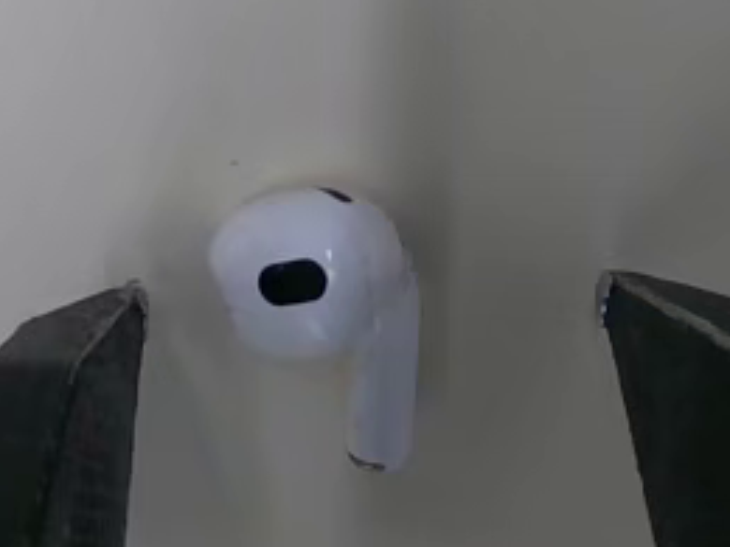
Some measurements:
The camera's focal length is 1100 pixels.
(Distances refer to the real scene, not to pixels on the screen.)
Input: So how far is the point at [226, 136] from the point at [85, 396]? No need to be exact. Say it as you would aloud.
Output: three centimetres
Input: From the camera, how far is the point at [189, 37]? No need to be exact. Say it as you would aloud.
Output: nine centimetres
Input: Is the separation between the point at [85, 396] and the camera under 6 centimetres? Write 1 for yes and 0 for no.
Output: 0
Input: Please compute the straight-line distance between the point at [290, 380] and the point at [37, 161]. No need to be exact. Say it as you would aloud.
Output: three centimetres
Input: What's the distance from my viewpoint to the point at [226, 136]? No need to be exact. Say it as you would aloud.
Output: ten centimetres
